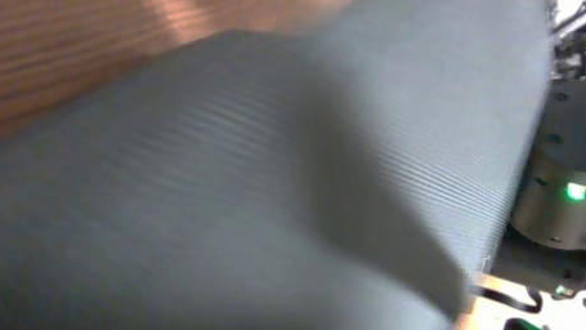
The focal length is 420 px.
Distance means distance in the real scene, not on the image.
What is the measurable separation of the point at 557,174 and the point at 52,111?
277 millimetres

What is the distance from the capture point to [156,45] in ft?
1.055

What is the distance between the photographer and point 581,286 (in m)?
0.207

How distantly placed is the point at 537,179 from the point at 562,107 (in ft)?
0.119

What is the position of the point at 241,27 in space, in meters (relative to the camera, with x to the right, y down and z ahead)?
(-0.047, -0.124, 0.390)

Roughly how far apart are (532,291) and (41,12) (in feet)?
1.112

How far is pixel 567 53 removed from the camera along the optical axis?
133.7 centimetres

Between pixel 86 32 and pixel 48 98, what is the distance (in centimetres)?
5.2

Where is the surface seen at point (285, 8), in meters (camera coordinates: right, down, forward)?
(-0.008, -0.160, 0.440)

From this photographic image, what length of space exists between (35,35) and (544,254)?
0.312m

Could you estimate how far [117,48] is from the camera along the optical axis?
0.974ft

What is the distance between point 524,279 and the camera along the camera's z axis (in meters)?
0.220

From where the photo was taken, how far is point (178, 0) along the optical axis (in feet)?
1.107

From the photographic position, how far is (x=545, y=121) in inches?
7.20

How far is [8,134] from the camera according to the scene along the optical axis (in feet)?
0.797

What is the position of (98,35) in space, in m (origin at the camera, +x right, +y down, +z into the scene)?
(-0.130, -0.086, 0.286)

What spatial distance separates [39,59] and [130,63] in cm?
6.1

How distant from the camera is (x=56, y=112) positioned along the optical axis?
0.866 ft
